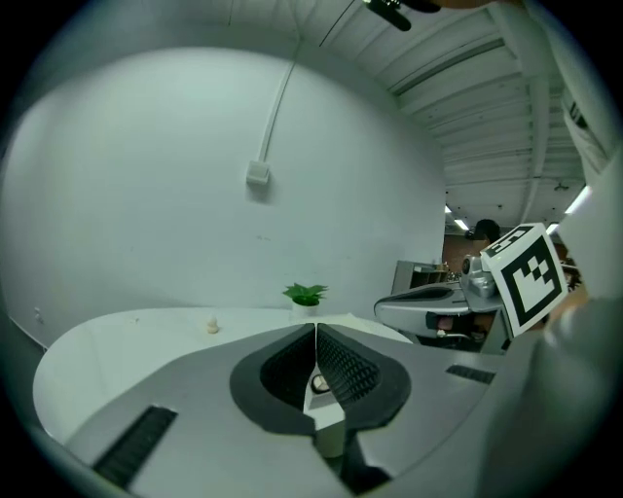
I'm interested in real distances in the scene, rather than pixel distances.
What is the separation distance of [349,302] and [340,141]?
3.121 ft

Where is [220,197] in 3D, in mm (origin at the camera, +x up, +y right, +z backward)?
(212, -375, -518)

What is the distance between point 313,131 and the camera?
0.646 meters

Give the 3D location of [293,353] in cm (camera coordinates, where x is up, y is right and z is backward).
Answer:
(-5.9, -1.1, -7.4)

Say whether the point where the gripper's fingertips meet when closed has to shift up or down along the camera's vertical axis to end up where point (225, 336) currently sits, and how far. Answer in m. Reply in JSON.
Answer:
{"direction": "down", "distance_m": 0.220}

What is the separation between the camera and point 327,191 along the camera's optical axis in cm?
71.8

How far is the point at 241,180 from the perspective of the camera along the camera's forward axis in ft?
1.787

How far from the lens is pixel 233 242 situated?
1.839 feet

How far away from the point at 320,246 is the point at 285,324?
1.299ft

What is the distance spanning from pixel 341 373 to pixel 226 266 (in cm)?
61.4

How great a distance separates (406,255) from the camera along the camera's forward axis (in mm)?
1080

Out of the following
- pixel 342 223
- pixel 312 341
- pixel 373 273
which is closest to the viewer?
pixel 312 341

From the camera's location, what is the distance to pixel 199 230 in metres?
0.497

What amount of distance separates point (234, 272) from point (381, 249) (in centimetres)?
87.0

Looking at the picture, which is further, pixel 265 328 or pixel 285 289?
pixel 285 289

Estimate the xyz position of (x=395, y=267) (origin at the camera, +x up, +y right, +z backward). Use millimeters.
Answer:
(-134, 624, -1031)

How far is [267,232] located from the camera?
61.7 cm

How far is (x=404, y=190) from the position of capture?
100.3 cm

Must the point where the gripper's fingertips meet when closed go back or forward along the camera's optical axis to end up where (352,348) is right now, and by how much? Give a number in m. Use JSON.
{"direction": "back", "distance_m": 0.041}

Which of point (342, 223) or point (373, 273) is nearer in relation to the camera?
point (342, 223)

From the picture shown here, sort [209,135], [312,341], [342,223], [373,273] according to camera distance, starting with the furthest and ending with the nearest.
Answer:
[373,273] > [342,223] > [209,135] > [312,341]

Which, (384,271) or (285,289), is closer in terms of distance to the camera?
(285,289)

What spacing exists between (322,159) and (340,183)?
6.21 inches

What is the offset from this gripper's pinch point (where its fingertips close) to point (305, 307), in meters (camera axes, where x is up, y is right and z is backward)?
(-0.154, -0.038, -0.399)

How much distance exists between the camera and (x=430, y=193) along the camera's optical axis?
1.218m

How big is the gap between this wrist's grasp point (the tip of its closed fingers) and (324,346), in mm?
23

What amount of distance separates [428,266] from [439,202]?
2.594 ft
